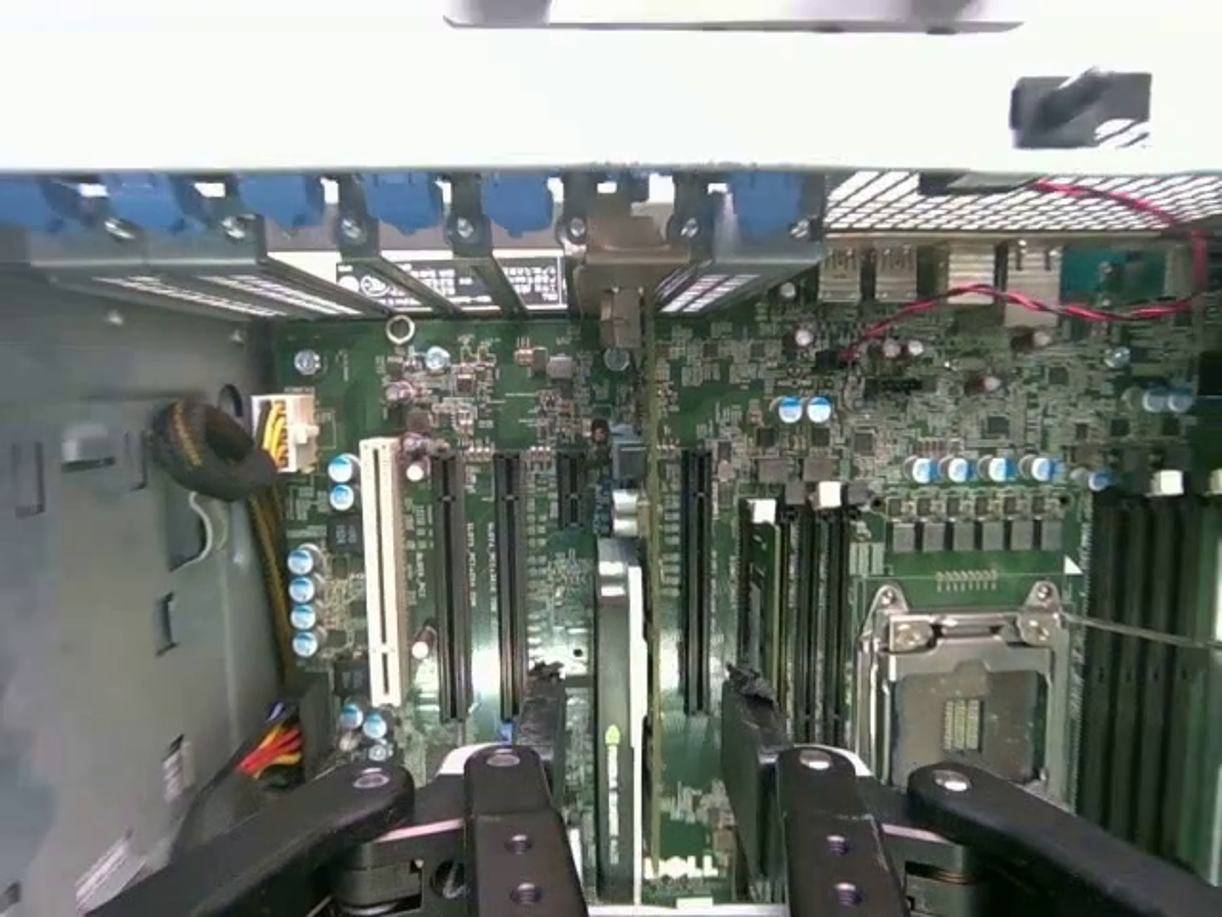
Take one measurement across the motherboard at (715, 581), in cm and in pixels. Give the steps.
Actual span ≈ 31.2 cm
Endpoints: (292, 615), (1207, 542)
Span in the image = sqrt((1207 - 292)^2 + (615 - 542)^2) = 918 px
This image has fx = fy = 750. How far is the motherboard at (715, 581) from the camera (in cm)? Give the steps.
Distance = focal length * actual span / span in the image = 750 * 31.2 / 918 = 25.5 cm
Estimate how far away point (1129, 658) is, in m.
0.26
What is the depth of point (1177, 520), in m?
0.26
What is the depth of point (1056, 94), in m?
0.10
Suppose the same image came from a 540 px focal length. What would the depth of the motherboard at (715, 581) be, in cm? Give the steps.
Distance = focal length * actual span / span in the image = 540 * 31.2 / 918 = 18.4 cm
